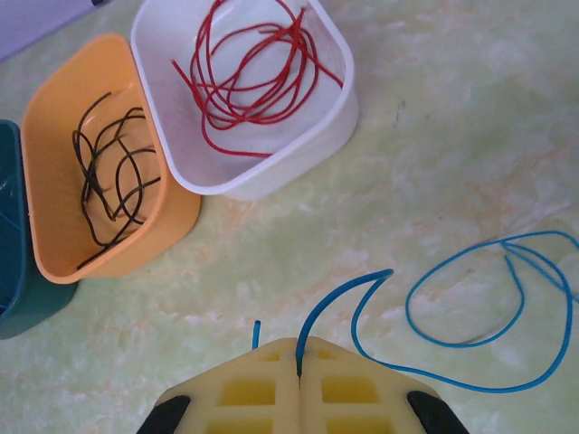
Input: Work out whether the spot at column 360, row 272 or the spot at column 53, row 209 is the more distant one.
Output: the spot at column 53, row 209
Input: Depth estimate for the spot at column 257, row 300, please.
Output: 11.7 in
Input: What's the distance from my viewpoint to the spot at column 100, row 266?
Output: 11.6 in
Input: For this image, is the spot at column 329, row 61 less than 20 in away from the camera? Write 1 for yes and 0 for no.
Output: 1
